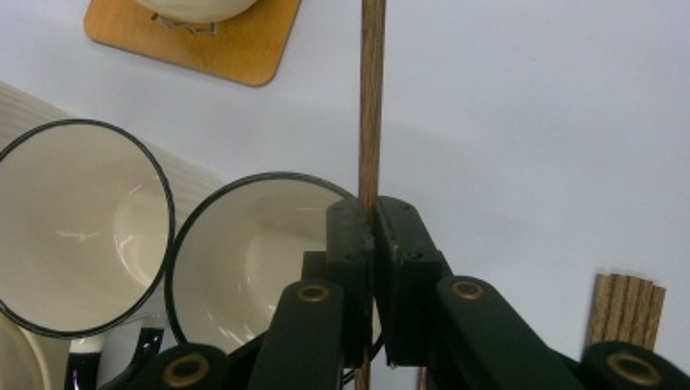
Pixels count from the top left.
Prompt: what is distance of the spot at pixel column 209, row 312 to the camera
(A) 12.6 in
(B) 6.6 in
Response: B

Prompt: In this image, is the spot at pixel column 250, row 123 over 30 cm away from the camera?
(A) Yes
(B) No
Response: B

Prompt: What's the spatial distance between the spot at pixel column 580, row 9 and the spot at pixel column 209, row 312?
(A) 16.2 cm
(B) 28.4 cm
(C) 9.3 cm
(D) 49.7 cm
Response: B

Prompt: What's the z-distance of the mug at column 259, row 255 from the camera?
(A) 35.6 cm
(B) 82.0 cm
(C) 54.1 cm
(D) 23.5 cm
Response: D

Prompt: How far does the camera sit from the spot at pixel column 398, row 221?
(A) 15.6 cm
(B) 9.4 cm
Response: B

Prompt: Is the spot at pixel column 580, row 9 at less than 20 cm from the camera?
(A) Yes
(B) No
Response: B

